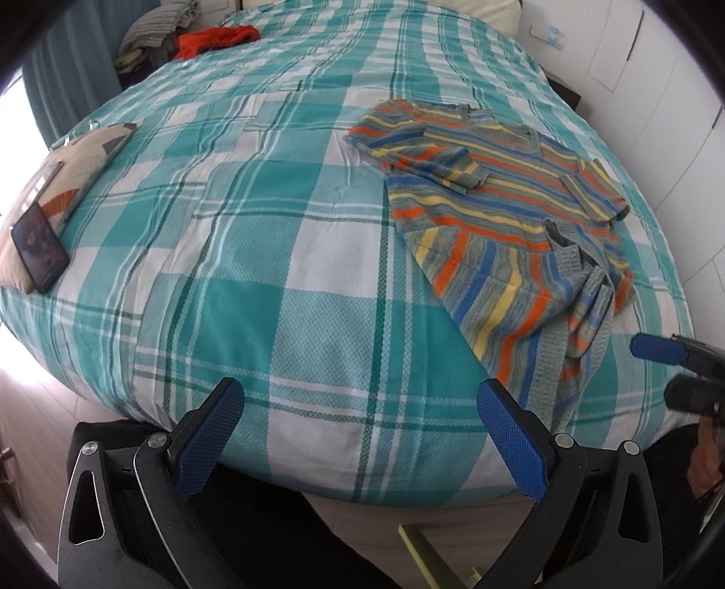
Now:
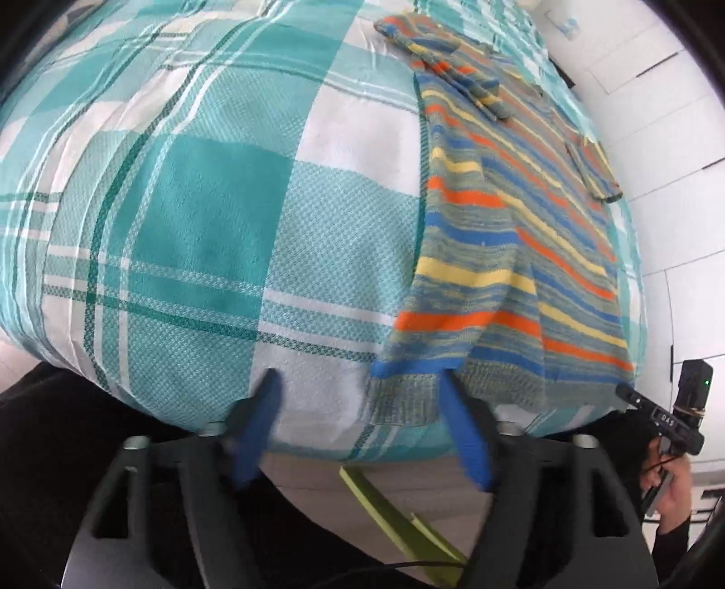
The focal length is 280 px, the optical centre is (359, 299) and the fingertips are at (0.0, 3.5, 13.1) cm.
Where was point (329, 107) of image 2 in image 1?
[308, 240]
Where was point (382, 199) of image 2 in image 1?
[345, 307]
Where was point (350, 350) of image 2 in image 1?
[329, 413]
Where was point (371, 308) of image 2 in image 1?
[342, 384]
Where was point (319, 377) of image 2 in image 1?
[312, 432]
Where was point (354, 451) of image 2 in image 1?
[356, 491]
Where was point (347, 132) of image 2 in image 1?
[321, 259]
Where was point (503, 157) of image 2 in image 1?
[468, 230]
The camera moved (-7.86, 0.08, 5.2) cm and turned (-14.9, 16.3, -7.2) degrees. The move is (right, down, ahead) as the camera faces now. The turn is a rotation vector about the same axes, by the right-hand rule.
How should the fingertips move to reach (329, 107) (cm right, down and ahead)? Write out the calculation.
Match in image 1: (308, 240)
Lens distortion: significant, but it mostly cancels in the depth
Corrected for the turn = (308, 240) rotated by (14.9, -16.3, 7.2) degrees = (223, 133)
Shift in x = 223 - 329 = -106 px
Pixels from centre = 223 - 359 = -136 px
Depth = (focal length × move right - pixels from centre × move ahead) / shift = (280 × (-7.86) - (-136) × 5.2) / (-106) = (-2200.8 - (-707.2)) / (-106) = -1493.6 / (-106) = 14.1 cm
Right of the camera ≈ -1.8 cm
Down from the camera ≈ -11.8 cm
Offset = (right, down, depth) - fingertips = (-1.8, -11.8, 14.1) - (0.0, 3.5, 13.1) = (-1.8, -15.3, 1.0) cm
Between the fingers? no
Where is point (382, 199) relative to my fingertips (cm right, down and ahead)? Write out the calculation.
Match in image 1: (345, 307)
Lens distortion: small
Corrected for the turn = (345, 307) rotated by (14.9, -16.3, 7.2) degrees = (264, 224)
Shift in x = 264 - 382 = -118 px
Pixels from centre = 264 - 359 = -95 px
Depth = (focal length × move right - pixels from centre × move ahead) / shift = (280 × (-7.86) - (-95) × 5.2) / (-118) = (-2200.8 - (-494)) / (-118) = -1706.8 / (-118) = 14.5 cm
Right of the camera ≈ 1.3 cm
Down from the camera ≈ -5.4 cm
Offset = (right, down, depth) - fingertips = (1.3, -5.4, 14.5) - (0.0, 3.5, 13.1) = (1.3, -8.9, 1.4) cm
Between the fingers? no
